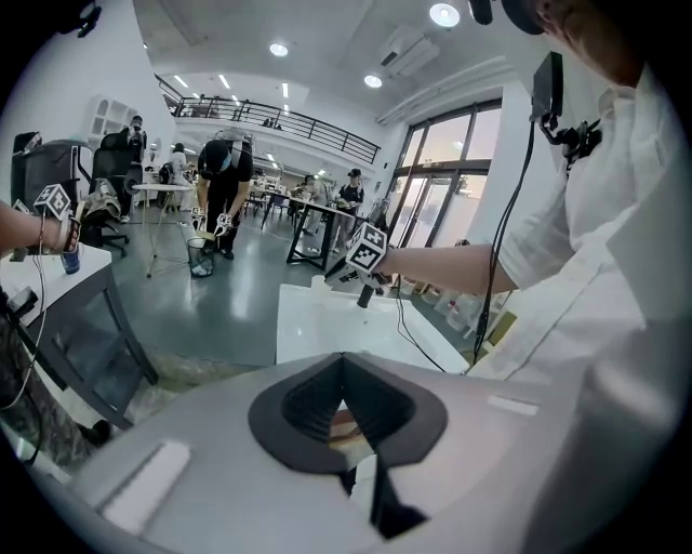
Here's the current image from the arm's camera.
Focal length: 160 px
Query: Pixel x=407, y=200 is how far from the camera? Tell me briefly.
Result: Somewhere near 405cm.
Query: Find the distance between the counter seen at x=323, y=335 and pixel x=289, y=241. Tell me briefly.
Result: Somewhere around 245cm.
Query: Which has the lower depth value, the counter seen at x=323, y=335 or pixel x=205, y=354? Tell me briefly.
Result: Closer: the counter seen at x=323, y=335
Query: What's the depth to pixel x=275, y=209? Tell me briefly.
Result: Depth: 452cm.
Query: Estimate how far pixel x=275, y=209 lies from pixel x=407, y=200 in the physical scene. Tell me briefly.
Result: roughly 382cm
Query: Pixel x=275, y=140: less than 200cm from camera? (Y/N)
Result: N
